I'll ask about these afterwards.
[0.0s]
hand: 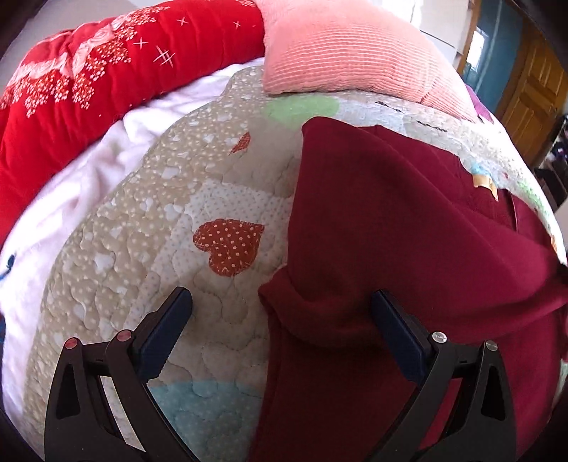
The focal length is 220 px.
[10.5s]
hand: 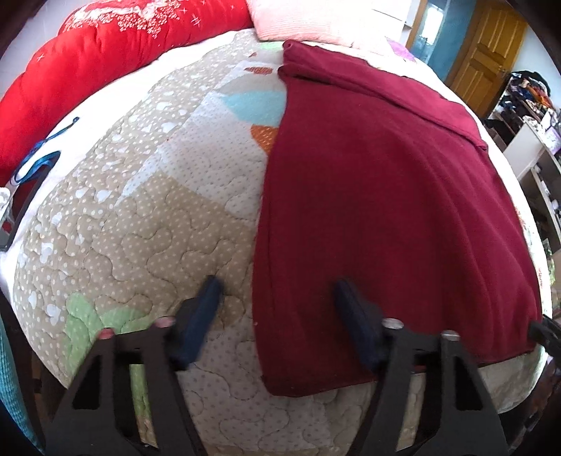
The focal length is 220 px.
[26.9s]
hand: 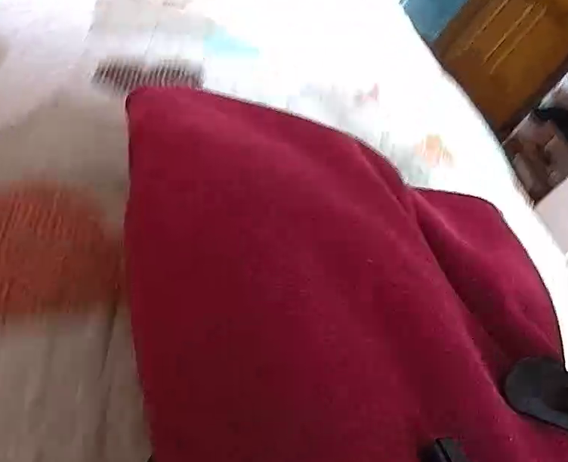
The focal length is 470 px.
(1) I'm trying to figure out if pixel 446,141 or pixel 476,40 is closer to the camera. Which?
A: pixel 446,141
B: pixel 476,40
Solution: A: pixel 446,141
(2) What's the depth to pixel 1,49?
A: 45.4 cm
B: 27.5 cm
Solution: B: 27.5 cm
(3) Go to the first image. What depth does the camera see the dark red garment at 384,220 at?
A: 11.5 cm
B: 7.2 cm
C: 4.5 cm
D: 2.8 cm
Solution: A: 11.5 cm
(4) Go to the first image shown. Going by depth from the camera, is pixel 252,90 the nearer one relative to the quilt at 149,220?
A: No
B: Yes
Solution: A: No
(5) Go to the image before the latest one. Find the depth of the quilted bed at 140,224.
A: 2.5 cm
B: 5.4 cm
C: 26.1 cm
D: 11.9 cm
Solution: D: 11.9 cm
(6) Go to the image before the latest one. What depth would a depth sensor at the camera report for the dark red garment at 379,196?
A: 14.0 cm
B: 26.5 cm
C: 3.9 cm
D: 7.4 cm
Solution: A: 14.0 cm
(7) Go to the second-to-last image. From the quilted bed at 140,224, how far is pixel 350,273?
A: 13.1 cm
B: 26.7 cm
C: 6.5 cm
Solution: A: 13.1 cm
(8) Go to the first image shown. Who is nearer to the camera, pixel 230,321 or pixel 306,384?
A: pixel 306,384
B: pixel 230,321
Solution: A: pixel 306,384
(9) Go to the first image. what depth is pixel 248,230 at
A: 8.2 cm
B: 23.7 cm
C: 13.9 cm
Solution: C: 13.9 cm
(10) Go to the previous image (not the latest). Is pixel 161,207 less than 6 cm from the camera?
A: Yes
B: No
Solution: B: No
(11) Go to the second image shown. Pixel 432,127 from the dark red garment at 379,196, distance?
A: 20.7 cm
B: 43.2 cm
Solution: A: 20.7 cm
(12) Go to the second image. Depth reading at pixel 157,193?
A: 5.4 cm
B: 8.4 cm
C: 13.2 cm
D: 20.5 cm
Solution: C: 13.2 cm
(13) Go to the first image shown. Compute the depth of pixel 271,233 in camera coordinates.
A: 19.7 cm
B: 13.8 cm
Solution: B: 13.8 cm
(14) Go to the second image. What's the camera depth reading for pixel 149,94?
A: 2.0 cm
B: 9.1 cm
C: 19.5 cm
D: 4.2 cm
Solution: C: 19.5 cm
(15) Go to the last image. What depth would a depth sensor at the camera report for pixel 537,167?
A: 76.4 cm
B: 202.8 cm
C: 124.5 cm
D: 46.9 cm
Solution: B: 202.8 cm
